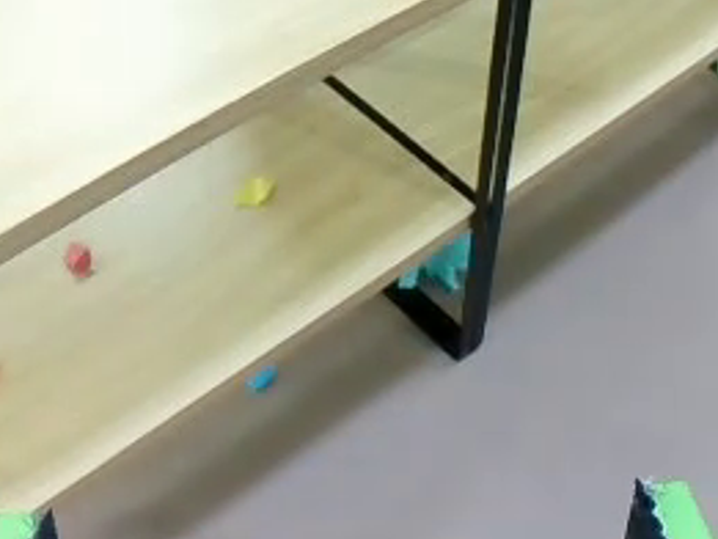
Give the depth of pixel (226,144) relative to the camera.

Around 616 mm.

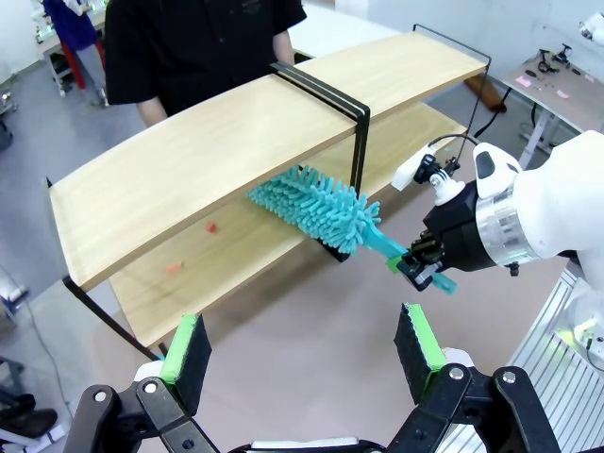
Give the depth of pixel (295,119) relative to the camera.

Around 443 mm.

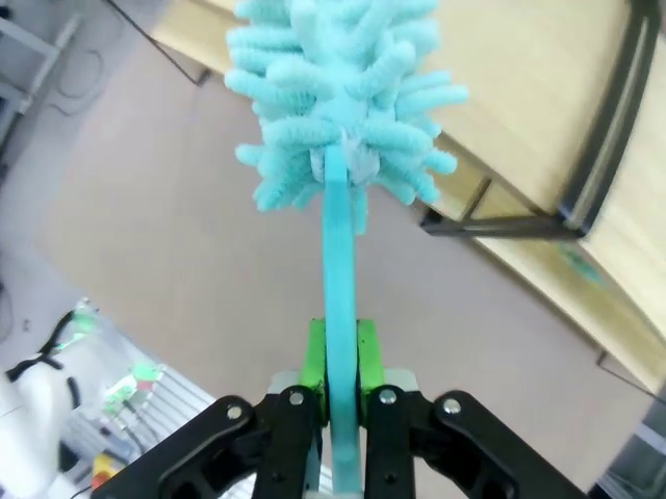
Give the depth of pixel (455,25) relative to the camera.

Around 174 mm.

